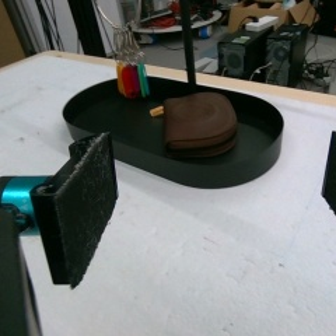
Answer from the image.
As the crow flies, the point at (276, 291) to the brown pouch seen at (201, 125) is 19 cm.
Seen from the camera, the point at (333, 76) lies further off than the brown pouch seen at (201, 125) by about 127 cm.
The camera sees the point at (276, 291) at a depth of 21 cm.
